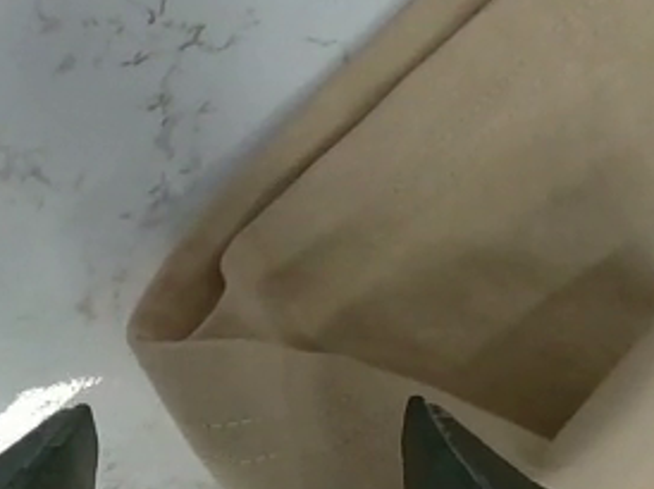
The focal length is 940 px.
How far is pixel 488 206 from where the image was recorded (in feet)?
0.64

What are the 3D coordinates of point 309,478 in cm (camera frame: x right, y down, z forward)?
(-0.3, 4.0, 16.0)

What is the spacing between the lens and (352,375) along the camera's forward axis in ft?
0.56

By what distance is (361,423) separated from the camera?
0.546 ft

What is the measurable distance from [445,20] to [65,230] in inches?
3.16

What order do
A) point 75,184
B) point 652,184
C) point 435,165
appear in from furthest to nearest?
point 652,184
point 435,165
point 75,184

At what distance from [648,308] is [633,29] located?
0.06 m

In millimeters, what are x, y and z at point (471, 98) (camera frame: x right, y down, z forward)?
(28, -28, 187)

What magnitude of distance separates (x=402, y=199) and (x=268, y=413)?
0.173 feet

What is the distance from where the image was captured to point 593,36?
0.634 feet

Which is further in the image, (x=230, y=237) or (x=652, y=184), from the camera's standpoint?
(x=652, y=184)

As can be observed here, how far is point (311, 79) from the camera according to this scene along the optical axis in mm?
174

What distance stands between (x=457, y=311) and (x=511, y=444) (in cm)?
3.1

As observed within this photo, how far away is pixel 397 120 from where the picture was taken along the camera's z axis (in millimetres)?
181

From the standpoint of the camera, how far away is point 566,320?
21.0 centimetres

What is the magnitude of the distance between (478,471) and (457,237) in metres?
0.09

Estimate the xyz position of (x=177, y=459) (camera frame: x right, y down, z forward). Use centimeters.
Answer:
(-3.0, 4.3, 18.2)

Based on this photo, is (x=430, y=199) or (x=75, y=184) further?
(x=430, y=199)

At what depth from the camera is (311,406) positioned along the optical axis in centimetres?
16.2

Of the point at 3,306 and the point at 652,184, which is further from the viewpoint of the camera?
the point at 652,184

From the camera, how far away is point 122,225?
6.55 inches

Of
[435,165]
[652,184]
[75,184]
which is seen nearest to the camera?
[75,184]

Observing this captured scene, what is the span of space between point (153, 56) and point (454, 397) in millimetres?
95
